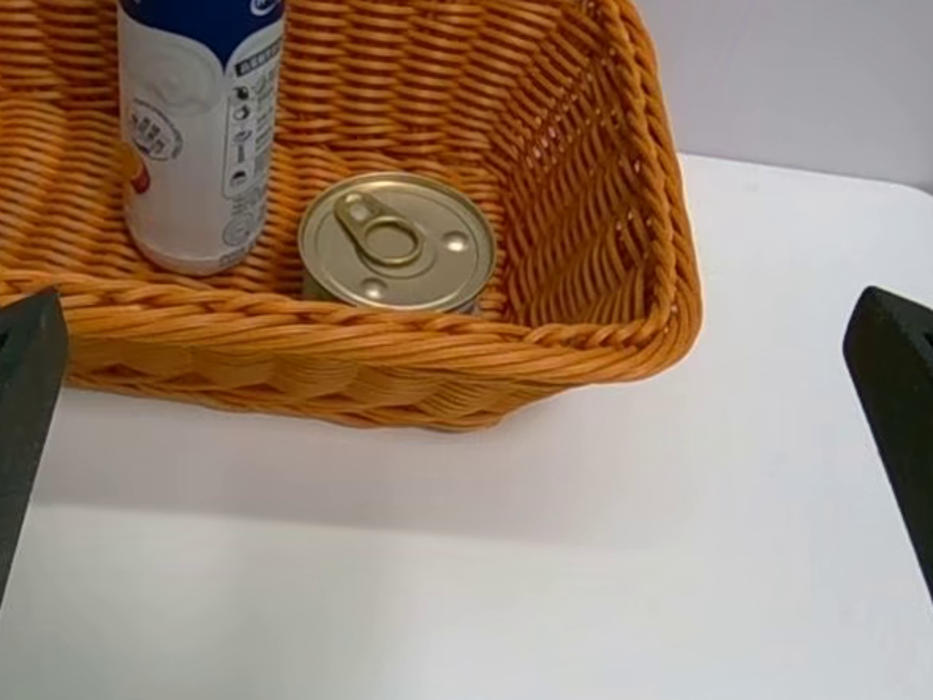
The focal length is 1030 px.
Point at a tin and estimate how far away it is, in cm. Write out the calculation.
Position in the image: (394, 231)
Edge pixels: (299, 237), (493, 244)
Span in pixels = √((493 - 299)² + (244 - 237)²) = 194 px
Physical span ≈ 6.6 cm
Distance = focal length · physical span / span in pixels = 1030 · 6.6 / 194 = 35.0 cm
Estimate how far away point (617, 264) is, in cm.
32.7
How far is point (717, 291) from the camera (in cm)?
43.9
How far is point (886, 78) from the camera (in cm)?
44.5
